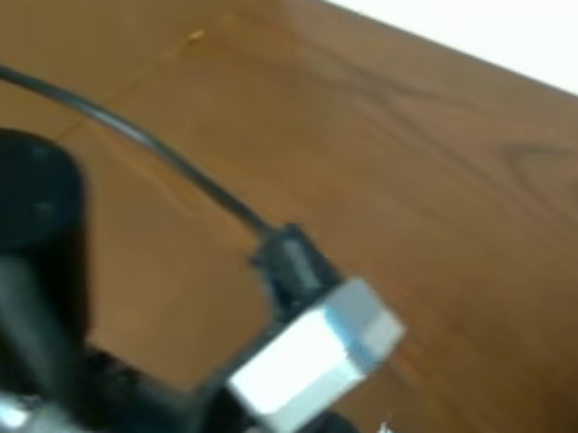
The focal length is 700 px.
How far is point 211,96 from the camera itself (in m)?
0.92

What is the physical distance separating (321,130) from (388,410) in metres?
0.36

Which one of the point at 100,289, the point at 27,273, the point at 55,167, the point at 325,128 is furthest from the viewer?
the point at 325,128

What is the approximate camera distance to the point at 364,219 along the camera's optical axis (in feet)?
2.26

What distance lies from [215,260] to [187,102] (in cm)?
28.5

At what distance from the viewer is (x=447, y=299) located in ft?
1.95

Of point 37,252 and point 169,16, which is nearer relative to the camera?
point 37,252

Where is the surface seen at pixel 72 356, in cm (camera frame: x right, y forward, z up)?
(-6.6, 22.1, -4.3)

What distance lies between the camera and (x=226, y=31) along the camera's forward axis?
1013 millimetres

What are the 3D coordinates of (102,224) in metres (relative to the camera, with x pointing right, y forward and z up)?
(-0.209, 0.821, -0.010)

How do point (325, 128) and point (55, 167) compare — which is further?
point (325, 128)

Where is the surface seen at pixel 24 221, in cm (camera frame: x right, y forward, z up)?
(-7.3, 20.3, -0.2)

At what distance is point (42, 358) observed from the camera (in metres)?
0.21

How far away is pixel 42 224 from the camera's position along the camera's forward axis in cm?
20.3

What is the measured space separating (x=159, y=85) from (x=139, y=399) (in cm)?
78.0

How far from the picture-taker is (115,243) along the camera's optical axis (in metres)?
0.79

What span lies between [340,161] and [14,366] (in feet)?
1.86

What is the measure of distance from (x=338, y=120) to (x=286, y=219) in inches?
5.79

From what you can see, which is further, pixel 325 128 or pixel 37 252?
pixel 325 128

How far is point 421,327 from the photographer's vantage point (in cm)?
58.3

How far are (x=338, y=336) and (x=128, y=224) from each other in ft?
2.12

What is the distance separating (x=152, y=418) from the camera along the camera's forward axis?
0.782 ft

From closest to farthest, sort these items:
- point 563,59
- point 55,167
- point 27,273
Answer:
point 27,273 < point 55,167 < point 563,59
